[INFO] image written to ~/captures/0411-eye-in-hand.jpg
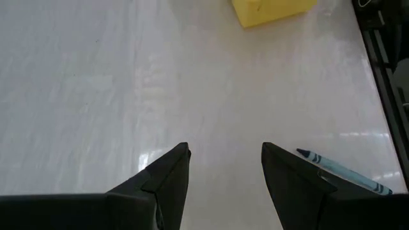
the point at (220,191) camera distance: 187 millimetres
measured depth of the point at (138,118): 207 millimetres
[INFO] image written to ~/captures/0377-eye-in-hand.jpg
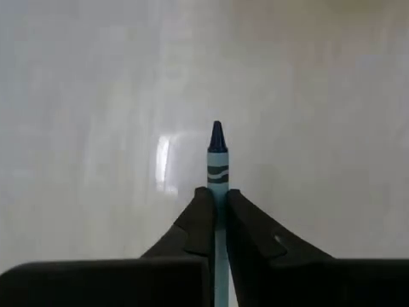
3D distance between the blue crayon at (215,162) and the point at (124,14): 147 millimetres
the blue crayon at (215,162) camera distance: 94 millimetres
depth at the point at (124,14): 187 millimetres
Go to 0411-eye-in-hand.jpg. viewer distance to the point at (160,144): 199 millimetres
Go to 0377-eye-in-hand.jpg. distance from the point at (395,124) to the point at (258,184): 88 millimetres
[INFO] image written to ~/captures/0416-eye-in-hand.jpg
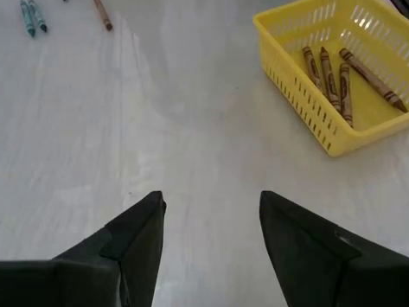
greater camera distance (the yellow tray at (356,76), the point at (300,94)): the yellow tray at (356,76)
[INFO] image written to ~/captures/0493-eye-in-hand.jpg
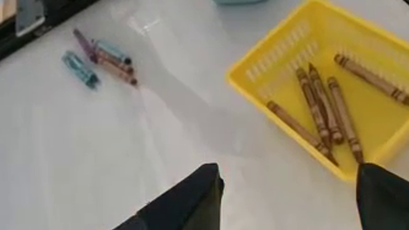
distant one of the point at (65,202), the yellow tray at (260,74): the point at (65,202)
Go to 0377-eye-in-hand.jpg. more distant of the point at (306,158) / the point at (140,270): the point at (306,158)
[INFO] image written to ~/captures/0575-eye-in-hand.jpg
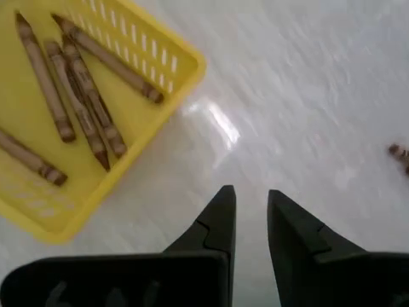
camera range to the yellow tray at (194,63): 146 millimetres
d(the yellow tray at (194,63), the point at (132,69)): 61 millimetres
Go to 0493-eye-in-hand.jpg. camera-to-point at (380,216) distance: 86 millimetres
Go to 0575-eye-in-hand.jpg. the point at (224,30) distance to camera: 215 millimetres
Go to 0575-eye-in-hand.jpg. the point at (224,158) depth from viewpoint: 191 millimetres
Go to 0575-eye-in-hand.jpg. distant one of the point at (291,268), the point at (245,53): the point at (245,53)
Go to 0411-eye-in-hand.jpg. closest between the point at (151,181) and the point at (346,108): the point at (151,181)
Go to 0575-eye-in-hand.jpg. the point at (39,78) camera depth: 176 millimetres
